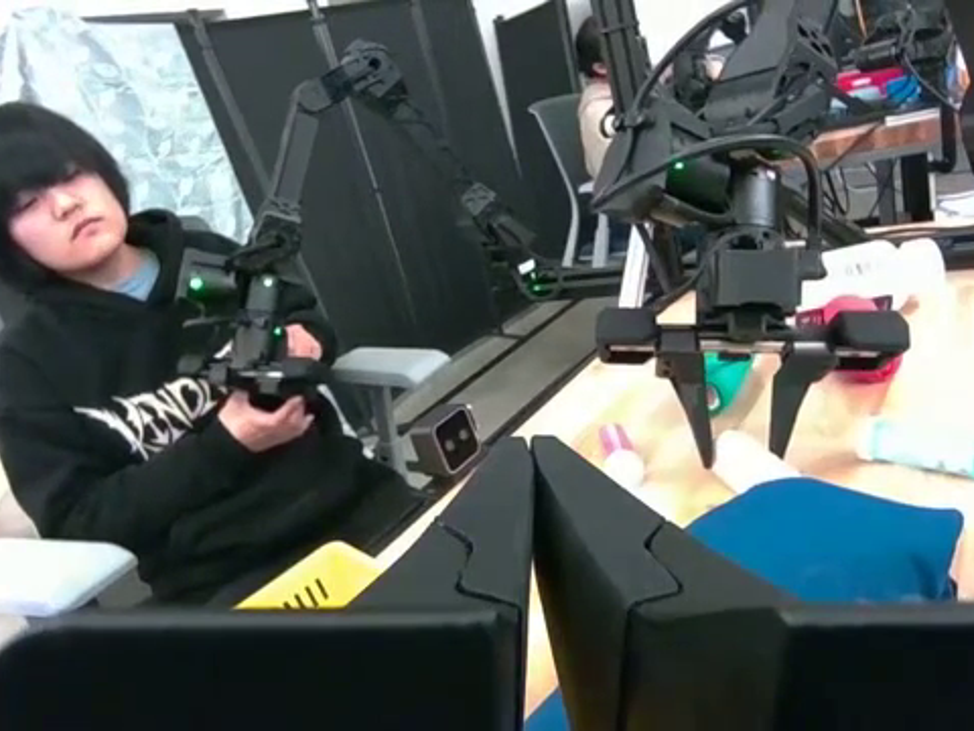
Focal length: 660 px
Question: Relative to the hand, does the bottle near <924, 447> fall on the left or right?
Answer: The bottle near <924, 447>? right.

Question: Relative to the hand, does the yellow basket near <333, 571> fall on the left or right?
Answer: The yellow basket near <333, 571>? left.

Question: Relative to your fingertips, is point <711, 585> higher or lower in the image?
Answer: Point <711, 585> is lower in the image.

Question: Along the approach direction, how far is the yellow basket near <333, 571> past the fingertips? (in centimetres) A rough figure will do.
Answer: 21 centimetres in the pointing direction.

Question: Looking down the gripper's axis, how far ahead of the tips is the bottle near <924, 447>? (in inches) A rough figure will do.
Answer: The bottle near <924, 447> is 10 inches ahead.

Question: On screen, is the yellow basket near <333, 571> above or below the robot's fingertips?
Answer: The yellow basket near <333, 571> appears below the robot's fingertips in the 2D image.

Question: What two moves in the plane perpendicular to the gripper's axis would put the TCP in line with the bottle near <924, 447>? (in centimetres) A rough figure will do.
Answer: It's 27 centimetres right and 14 centimetres down.

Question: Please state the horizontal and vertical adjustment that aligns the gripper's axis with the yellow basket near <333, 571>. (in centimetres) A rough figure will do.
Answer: Move 9 centimetres left and 19 centimetres down.

